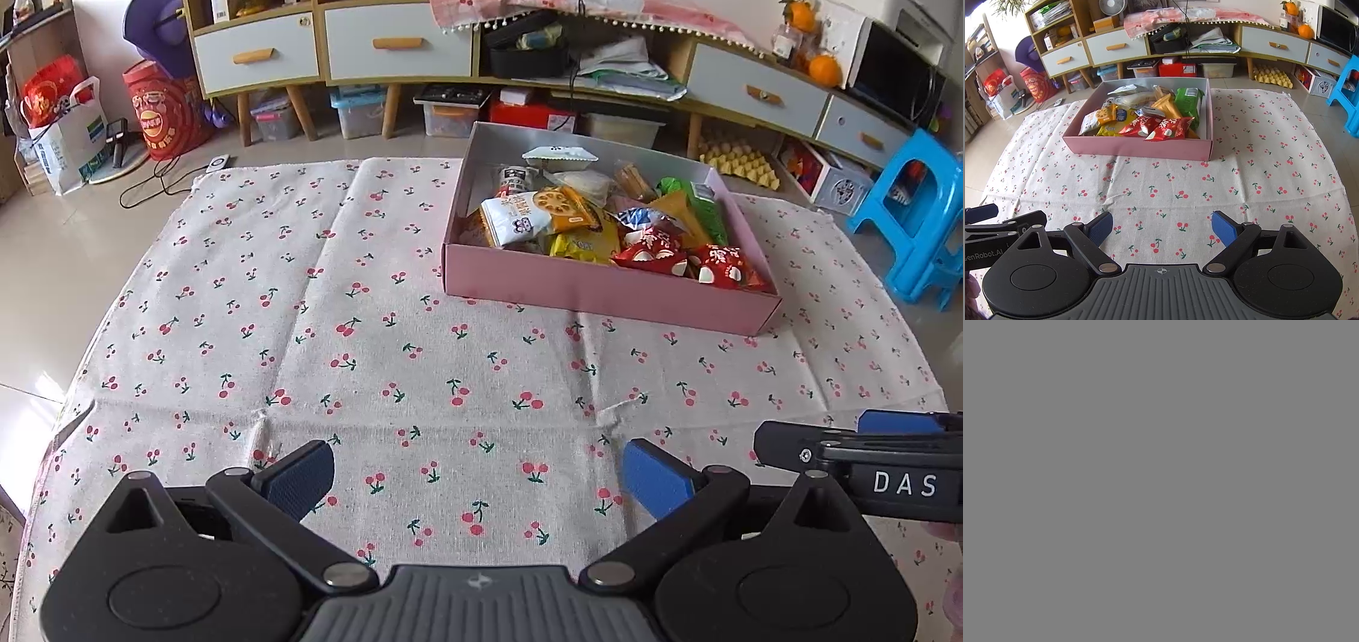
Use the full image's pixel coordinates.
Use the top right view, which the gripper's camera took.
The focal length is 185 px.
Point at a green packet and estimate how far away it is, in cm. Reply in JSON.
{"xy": [1190, 103], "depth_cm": 29.5}
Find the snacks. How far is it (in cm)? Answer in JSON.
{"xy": [1148, 113], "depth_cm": 26.6}
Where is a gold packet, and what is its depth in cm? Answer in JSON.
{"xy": [1169, 106], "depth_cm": 28.2}
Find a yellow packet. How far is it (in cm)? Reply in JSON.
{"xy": [1110, 127], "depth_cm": 27.8}
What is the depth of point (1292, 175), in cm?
23.6
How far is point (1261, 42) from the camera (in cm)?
74.1
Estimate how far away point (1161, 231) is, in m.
0.22
